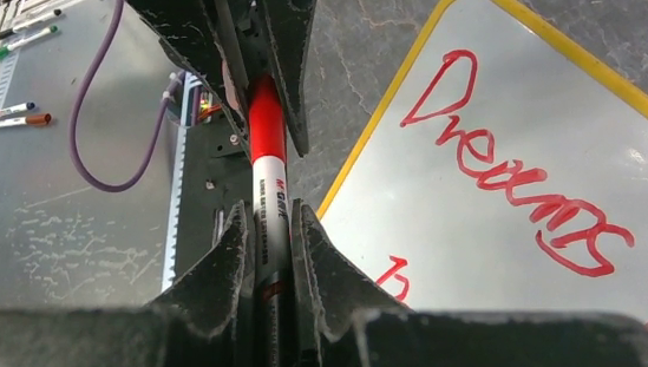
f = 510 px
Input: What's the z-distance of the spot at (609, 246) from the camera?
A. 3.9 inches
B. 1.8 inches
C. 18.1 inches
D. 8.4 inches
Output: D
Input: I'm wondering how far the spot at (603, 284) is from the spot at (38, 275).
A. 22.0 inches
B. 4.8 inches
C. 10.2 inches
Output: A
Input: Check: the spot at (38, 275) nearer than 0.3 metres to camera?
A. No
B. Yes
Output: A
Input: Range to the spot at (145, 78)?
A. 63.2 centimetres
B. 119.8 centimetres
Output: A
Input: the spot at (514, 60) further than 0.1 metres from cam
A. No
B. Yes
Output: B
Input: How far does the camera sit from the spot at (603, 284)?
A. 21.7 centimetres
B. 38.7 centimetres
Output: A
